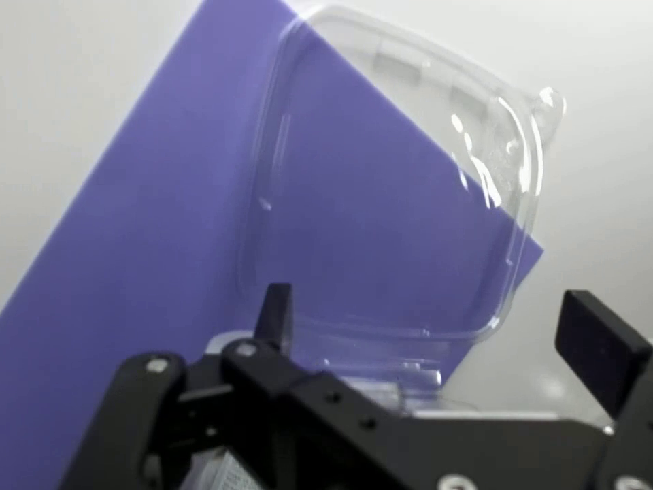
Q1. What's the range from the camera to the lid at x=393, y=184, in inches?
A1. About 10in

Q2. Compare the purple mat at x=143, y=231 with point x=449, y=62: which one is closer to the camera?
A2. The purple mat at x=143, y=231

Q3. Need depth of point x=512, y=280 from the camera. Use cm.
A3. About 34cm

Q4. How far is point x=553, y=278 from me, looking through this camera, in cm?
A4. About 36cm

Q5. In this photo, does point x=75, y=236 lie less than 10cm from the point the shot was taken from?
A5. No

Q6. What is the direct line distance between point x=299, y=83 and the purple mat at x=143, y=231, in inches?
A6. About 4in

